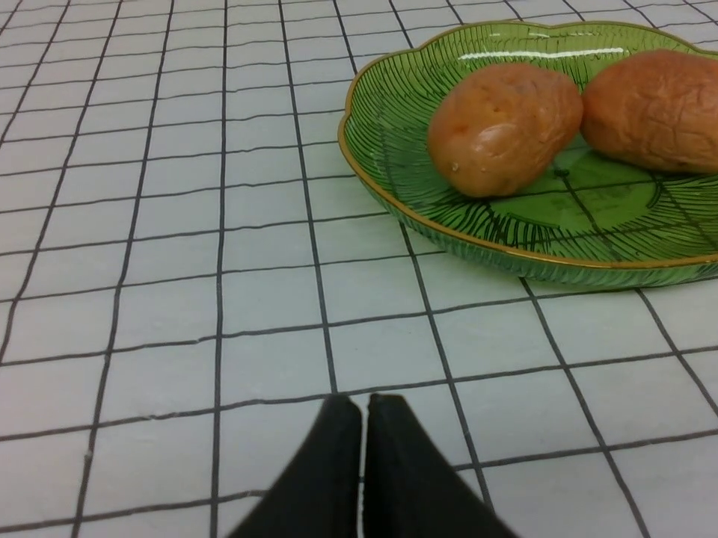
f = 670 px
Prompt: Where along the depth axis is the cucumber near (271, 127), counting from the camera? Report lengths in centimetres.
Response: Not in the image

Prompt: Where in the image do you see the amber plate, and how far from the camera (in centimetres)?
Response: No amber plate in this image

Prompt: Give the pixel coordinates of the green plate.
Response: (541, 258)

